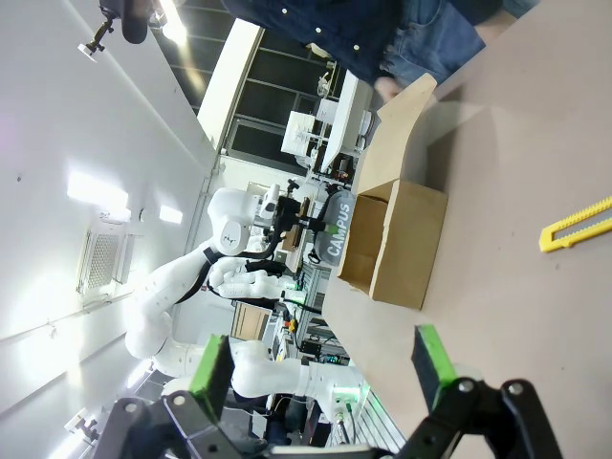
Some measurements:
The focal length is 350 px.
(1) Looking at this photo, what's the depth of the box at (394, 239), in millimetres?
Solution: approx. 488 mm
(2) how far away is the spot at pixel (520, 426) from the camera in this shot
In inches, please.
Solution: approx. 2.8 in
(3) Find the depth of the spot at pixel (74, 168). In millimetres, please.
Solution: approx. 2122 mm
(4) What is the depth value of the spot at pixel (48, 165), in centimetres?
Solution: approx. 181.5 cm
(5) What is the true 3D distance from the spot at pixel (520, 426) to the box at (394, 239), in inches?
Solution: approx. 16.7 in
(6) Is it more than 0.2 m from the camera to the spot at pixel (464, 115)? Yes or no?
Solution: yes
